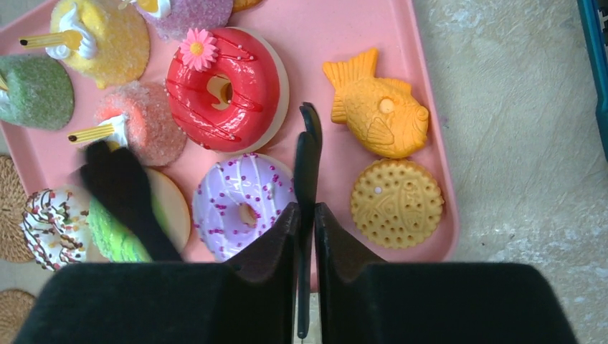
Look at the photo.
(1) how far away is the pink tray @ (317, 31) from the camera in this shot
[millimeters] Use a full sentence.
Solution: Seen from the camera, the pink tray @ (317, 31) lies at a depth of 165mm.
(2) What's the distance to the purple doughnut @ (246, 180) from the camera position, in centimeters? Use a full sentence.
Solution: The depth of the purple doughnut @ (246, 180) is 16cm.
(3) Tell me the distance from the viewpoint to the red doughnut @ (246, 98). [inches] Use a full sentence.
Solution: The range from the camera to the red doughnut @ (246, 98) is 6in.
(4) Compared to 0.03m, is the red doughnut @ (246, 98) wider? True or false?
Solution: True.
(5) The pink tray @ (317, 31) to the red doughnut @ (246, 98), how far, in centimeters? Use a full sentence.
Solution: A string stretched from the pink tray @ (317, 31) to the red doughnut @ (246, 98) would measure 5cm.
